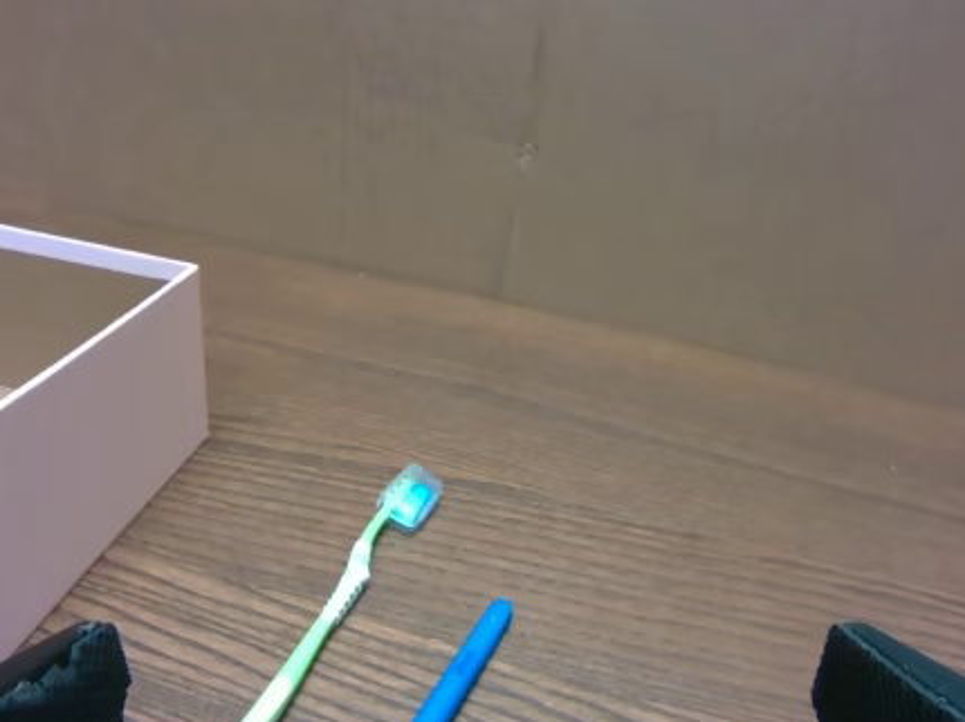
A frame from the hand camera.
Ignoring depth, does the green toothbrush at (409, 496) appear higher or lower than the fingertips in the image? higher
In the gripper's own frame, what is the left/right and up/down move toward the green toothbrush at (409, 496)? 2.8 cm to the left; 13.0 cm down
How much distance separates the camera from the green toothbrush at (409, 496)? 37.6 cm
